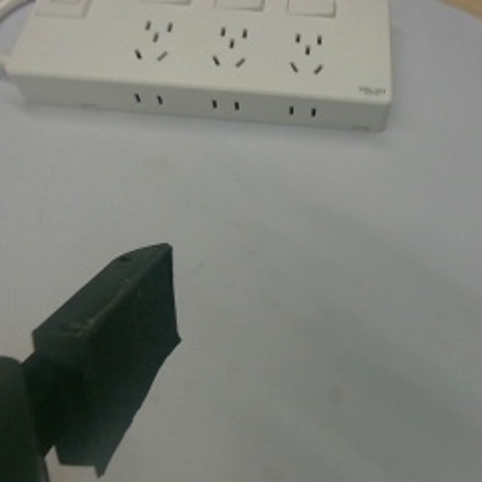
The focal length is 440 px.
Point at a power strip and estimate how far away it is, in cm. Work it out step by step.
Location: (264, 61)
Endpoints: (7, 65), (390, 65)
Size in the image = 390 - 7 = 383 px
Physical size ~ 21.3 cm
Depth = focal length * physical size / size in the image = 440 * 21.3 / 383 = 24.5 cm
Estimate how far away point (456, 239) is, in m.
0.23
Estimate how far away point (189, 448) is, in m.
0.18
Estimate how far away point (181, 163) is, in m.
0.24
